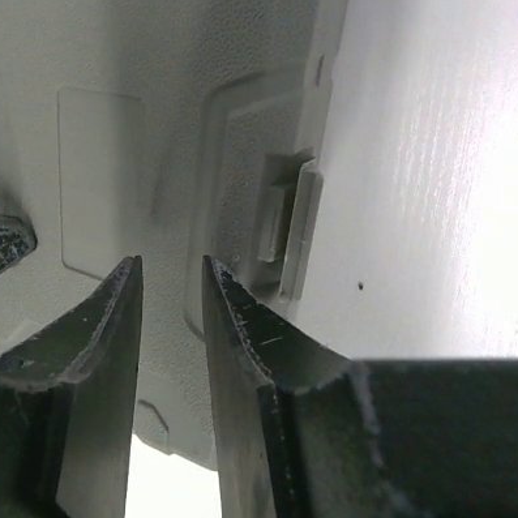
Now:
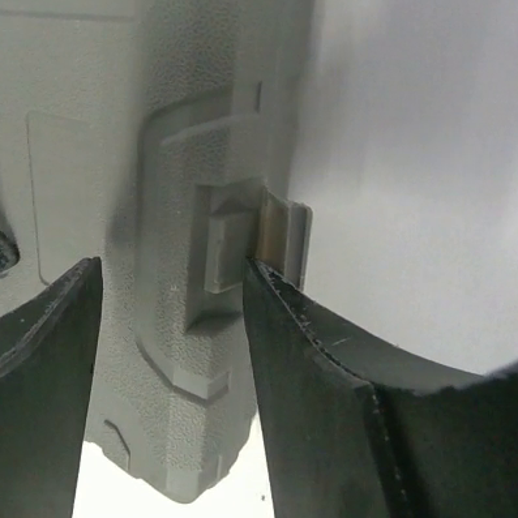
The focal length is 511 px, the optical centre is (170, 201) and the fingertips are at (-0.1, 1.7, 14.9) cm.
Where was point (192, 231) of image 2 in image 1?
[258, 201]
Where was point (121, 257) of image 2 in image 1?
[173, 233]
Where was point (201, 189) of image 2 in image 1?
[269, 160]
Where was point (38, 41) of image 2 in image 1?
[81, 13]
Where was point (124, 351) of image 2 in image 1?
[169, 328]
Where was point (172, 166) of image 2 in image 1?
[242, 138]
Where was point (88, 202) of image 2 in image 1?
[132, 180]
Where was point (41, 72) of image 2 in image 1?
[82, 46]
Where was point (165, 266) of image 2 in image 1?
[225, 237]
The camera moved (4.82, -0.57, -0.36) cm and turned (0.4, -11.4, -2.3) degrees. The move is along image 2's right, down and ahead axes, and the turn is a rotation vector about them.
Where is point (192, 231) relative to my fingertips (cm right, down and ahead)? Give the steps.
Match in image 1: (258, 201)
Lens distortion: small
With the camera's turn undone = (258, 201) rotated by (-0.4, 11.4, 2.3) degrees = (368, 211)
Parallax in x = 368 - 192 = 176 px
Pixels from centre = 368 - 170 = 198 px
Depth = (focal length × move right - pixels from centre × move ahead) / parallax = (511 × 4.82 - 198 × (-0.36)) / 176 = (2463.02 - (-71.28)) / 176 = 2534.3 / 176 = 14.4 cm
Right of the camera = (x - centre x) × depth / focal length = (192 - 170) × 14.4 / 511 = 0.6 cm
Down from the camera = (y - centre y) × depth / focal length = (231 - 201) × 14.4 / 511 = 0.8 cm
From the fingertips = (right, down, depth) - fingertips = (0.6, 0.8, 14.4) - (-0.1, 1.7, 14.9) = (0.7, -0.9, -0.5) cm
Between the fingers? yes
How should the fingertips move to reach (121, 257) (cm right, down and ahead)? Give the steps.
Match in image 1: (173, 233)
Lens distortion: small
With the camera's turn undone = (173, 233) rotated by (-0.4, 11.4, 2.3) degrees = (275, 239)
Parallax in x = 275 - 121 = 154 px
Pixels from centre = 275 - 170 = 105 px
Depth = (focal length × move right - pixels from centre × move ahead) / parallax = (511 × 4.82 - 105 × (-0.36)) / 154 = (2463.02 - (-37.8)) / 154 = 2500.82 / 154 = 16.2 cm
Right of the camera = (x - centre x) × depth / focal length = (121 - 170) × 16.2 / 511 = -1.6 cm
Down from the camera = (y - centre y) × depth / focal length = (257 - 201) × 16.2 / 511 = 1.8 cm
From the fingertips = (right, down, depth) - fingertips = (-1.6, 1.8, 16.2) - (-0.1, 1.7, 14.9) = (-1.5, 0.1, 1.3) cm
Between the fingers? maybe
